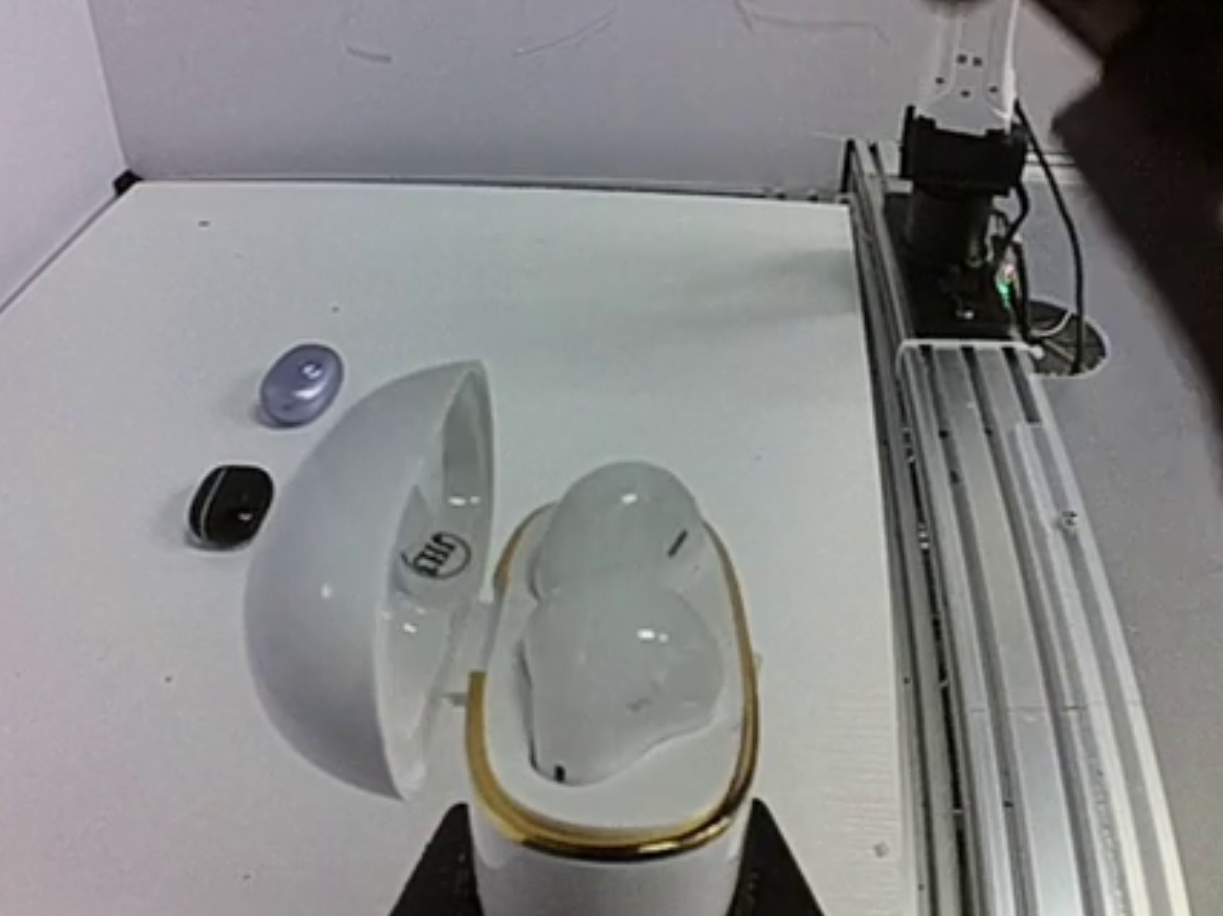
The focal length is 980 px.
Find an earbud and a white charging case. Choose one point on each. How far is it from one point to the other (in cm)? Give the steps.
Earbud: at (621, 661), depth: about 6.5 cm
White charging case: at (667, 831), depth: about 6.0 cm
Offset across the image: about 1.1 cm
Depth offset = 6.5 - 6.0 = 0.5 cm
Total distance = sqrt(offset across the image^2 + depth offset^2) = sqrt(1.1^2 + 0.5^2) = 1.2 cm
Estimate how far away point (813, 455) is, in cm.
57.1
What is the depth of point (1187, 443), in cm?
55.1
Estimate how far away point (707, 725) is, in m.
0.07
